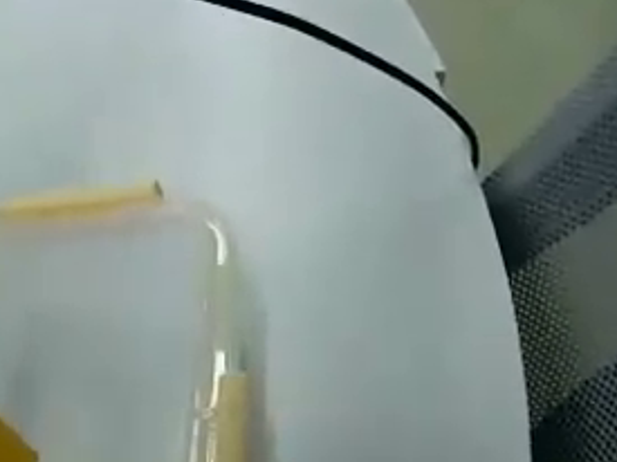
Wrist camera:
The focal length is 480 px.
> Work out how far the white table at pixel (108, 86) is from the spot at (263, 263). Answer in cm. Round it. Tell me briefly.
Straight line: 16 centimetres.
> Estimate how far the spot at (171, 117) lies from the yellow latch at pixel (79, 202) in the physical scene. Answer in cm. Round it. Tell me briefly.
Somewhere around 7 centimetres.
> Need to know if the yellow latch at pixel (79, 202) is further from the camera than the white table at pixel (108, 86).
No
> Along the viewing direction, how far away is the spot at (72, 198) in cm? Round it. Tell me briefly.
It's about 22 centimetres away.
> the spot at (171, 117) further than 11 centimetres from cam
Yes
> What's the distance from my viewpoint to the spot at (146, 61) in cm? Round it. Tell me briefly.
About 28 centimetres from the camera.
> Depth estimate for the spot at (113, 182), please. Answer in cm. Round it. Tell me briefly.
About 23 centimetres from the camera.
